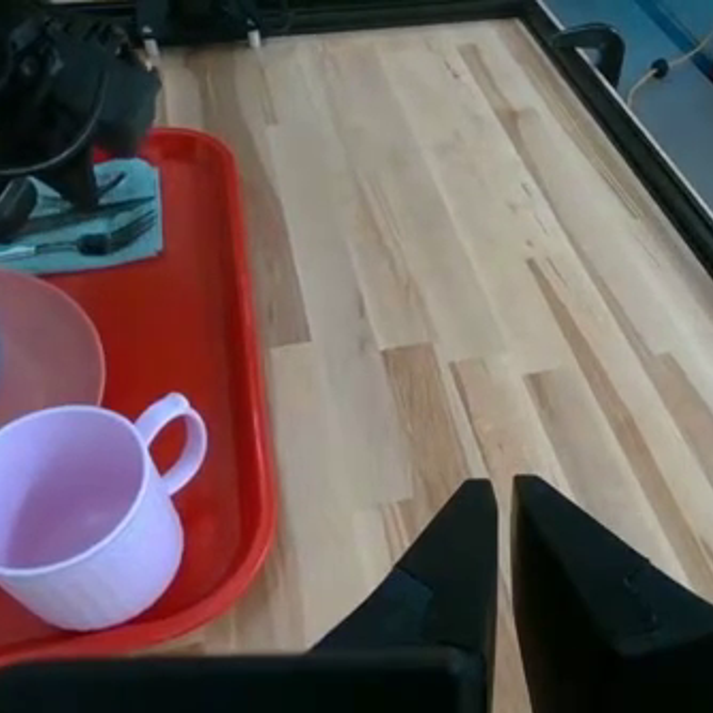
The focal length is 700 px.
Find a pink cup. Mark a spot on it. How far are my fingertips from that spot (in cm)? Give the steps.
Where the fingertips would meet: at (498, 507), depth ≈ 10.9 cm
Pink cup: at (60, 513), depth ≈ 36.3 cm
Forward = object depth - fingertip depth = 36.3 - 10.9 = 25.4 cm
Right of the fingertips ≈ -20.5 cm
Down from the fingertips ≈ 4.7 cm
Total distance = sqrt(forward^2 + right^2 + down^2) = sqrt(25.4^2 + (-20.5)^2 + 4.7^2) = 33.0 cm
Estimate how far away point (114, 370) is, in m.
0.460
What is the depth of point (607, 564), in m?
0.074
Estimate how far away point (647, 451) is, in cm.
44.6
